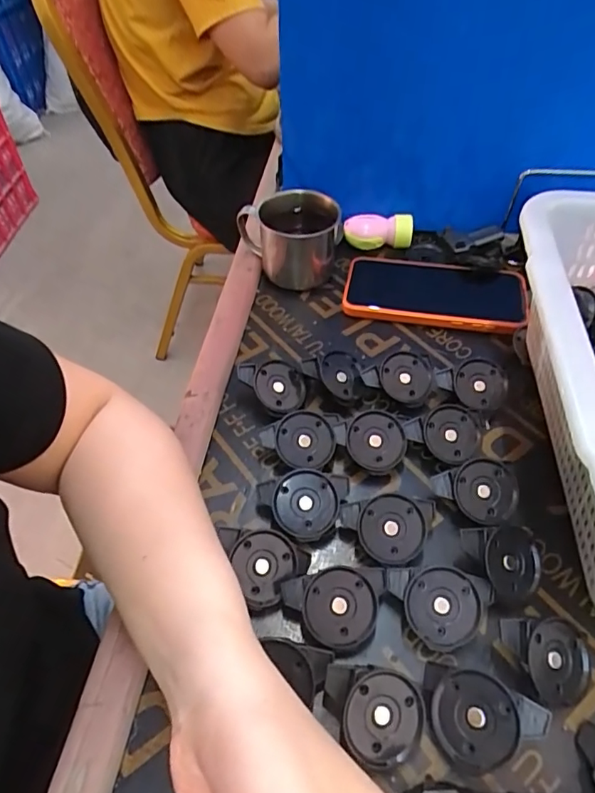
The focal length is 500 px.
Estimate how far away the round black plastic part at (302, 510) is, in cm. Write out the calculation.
Edges: (257, 493), (348, 493)
Physical span ≈ 5.9 cm
Span in pixels = 348 - 257 = 91 px
Depth = focal length · physical span / span in pixels = 500 · 5.9 / 91 = 32.4 cm
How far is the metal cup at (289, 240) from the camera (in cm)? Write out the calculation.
Edges: (236, 224), (342, 224)
Physical span ≈ 10.1 cm
Span in pixels = 342 - 236 = 106 px
Depth = focal length · physical span / span in pixels = 500 · 10.1 / 106 = 47.6 cm
